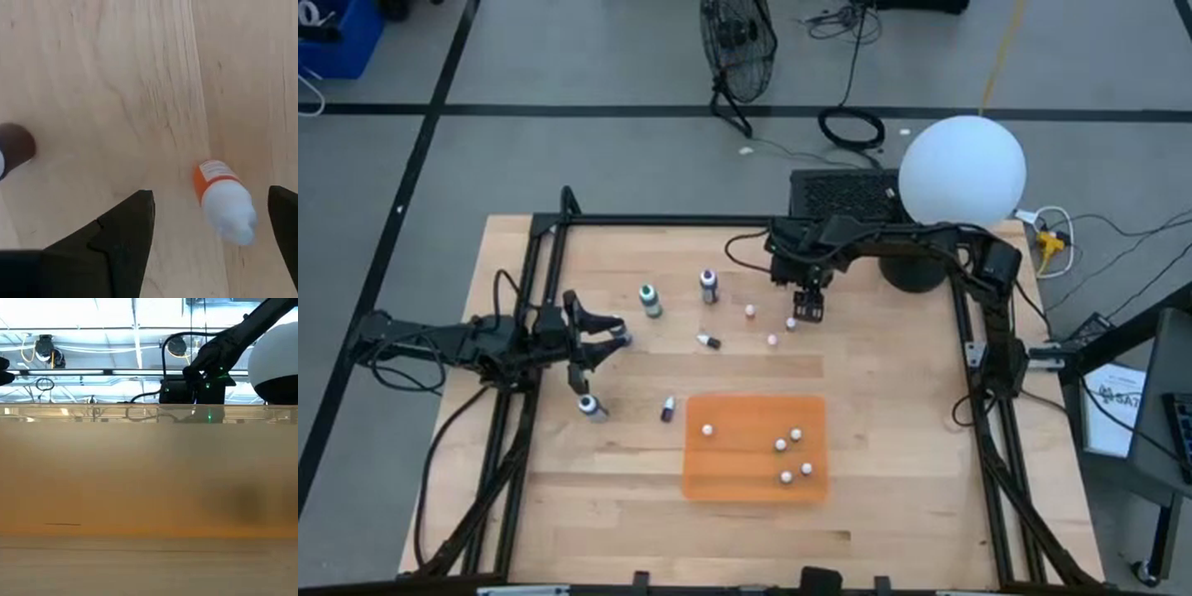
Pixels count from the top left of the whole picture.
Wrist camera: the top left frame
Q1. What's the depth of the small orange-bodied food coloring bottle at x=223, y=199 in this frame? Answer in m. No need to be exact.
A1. Approx. 0.08 m.

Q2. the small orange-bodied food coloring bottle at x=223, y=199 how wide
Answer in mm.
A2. Approx. 16 mm.

